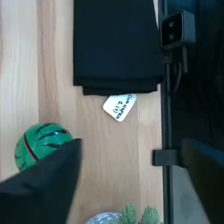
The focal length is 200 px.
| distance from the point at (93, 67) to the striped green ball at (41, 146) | 0.120 m |
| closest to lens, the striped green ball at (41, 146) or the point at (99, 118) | The striped green ball at (41, 146) |
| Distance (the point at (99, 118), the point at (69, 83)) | 0.060 m |
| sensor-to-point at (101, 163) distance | 0.274 m |
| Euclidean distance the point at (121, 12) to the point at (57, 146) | 0.196 m |
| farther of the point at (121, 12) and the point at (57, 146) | The point at (121, 12) |
